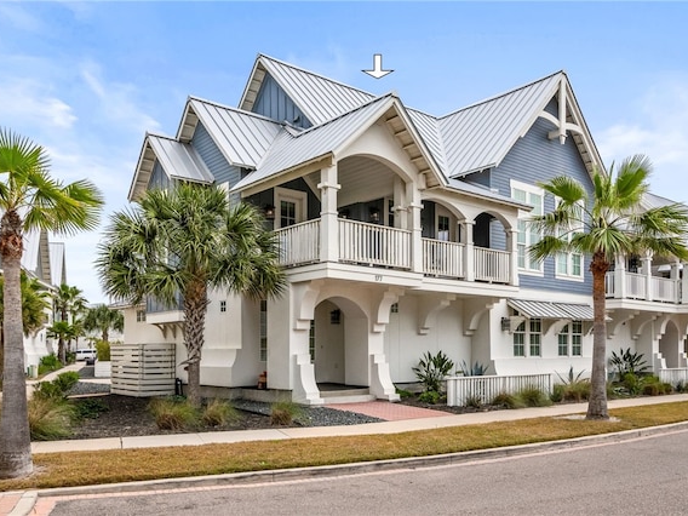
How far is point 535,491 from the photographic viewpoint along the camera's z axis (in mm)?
9651

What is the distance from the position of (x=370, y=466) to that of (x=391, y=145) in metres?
9.75

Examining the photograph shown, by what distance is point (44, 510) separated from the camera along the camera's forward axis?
334 inches

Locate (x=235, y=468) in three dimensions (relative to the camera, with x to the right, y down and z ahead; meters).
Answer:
(-1.57, 3.04, 10.41)

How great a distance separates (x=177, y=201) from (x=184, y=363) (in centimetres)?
587

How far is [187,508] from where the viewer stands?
8.67m

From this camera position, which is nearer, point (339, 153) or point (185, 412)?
point (185, 412)

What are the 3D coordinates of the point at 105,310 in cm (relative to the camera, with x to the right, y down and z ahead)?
(-2145, 475, 6506)

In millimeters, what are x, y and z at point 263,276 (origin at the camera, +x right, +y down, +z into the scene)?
(-1954, 455, 17486)

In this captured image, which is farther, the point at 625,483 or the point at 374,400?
the point at 374,400

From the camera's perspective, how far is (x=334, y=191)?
689 inches

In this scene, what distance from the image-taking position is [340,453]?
1165 centimetres

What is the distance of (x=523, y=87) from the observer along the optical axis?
87.6 feet

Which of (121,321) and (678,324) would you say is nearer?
(678,324)

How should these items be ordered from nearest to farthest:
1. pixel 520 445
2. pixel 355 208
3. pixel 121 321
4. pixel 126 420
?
1. pixel 520 445
2. pixel 126 420
3. pixel 355 208
4. pixel 121 321

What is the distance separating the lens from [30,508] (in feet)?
27.6

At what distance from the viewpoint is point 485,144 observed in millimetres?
24445

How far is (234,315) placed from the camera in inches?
800

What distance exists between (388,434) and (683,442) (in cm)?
598

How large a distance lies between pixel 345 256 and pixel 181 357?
886 cm

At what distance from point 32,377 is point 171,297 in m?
22.6

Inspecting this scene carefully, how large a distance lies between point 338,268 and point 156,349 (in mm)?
8933

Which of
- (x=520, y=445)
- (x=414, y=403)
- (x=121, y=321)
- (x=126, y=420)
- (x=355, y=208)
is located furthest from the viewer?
(x=121, y=321)
